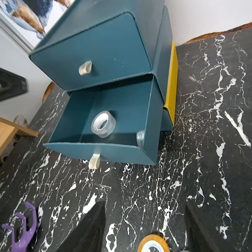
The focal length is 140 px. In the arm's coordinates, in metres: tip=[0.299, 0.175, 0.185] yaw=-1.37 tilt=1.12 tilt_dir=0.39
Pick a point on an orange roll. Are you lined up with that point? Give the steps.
Orange roll: at (154, 244)
Spot straight below the gripper: (185, 224)
Offset right in the picture ≈ -0.054 m
Offset up in the picture ≈ -0.024 m
Picture right, in the arm's axes = (cos(yaw), sin(yaw)) = (cos(-1.37), sin(-1.37)) = (0.199, -0.980)
Picture up, in the arm's axes = (-sin(yaw), cos(yaw)) = (0.980, 0.199)
Move = offset right · picture right + offset up · picture up = -0.054 · (0.199, -0.980) + (-0.024) · (0.980, 0.199) = (-0.034, 0.048) m
Target = tip + move = (0.299, 0.175) + (-0.034, 0.048) = (0.265, 0.223) m
Length of the move = √((-0.034)² + 0.048²) = 0.059 m
Lined up (within 0.02 m)? 0.059 ≥ 0.02, so no
